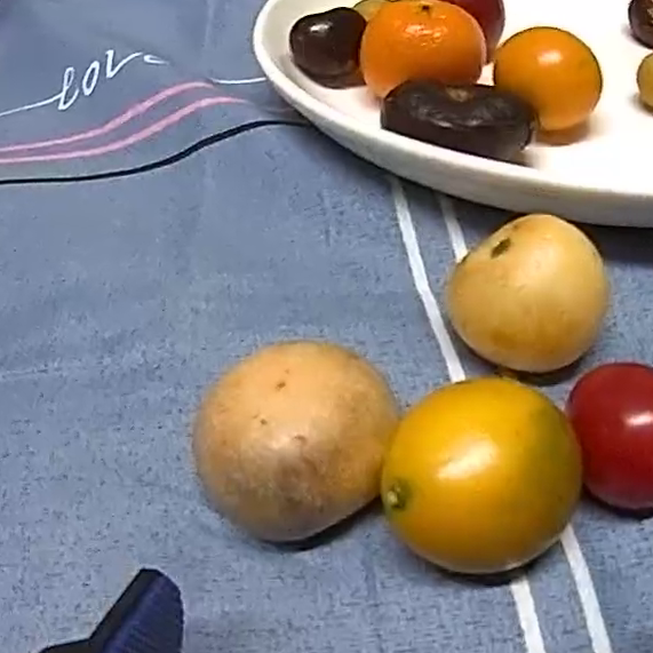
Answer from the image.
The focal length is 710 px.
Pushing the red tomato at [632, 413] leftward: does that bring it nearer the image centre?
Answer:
yes
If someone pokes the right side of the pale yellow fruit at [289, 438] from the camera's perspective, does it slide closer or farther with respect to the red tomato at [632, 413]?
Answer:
farther
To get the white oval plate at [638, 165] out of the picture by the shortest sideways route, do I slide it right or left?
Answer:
right
